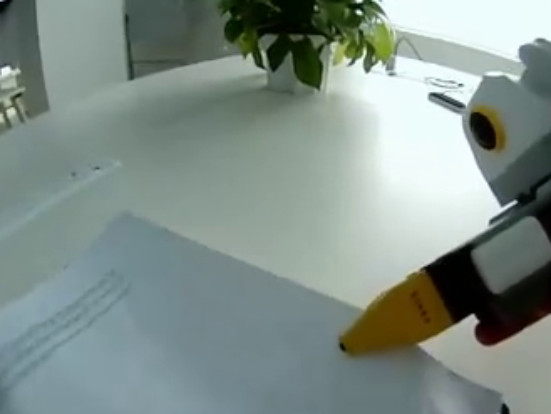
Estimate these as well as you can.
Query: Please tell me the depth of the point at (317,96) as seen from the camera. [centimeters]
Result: 69.1 centimeters
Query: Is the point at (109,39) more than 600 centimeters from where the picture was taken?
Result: Nope
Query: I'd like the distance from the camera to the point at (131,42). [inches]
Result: 120.7 inches
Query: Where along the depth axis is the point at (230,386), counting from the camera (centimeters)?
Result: 16.0 centimeters
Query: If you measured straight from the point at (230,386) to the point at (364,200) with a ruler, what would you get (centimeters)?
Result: 22.5 centimeters
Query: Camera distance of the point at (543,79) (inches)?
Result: 5.2 inches
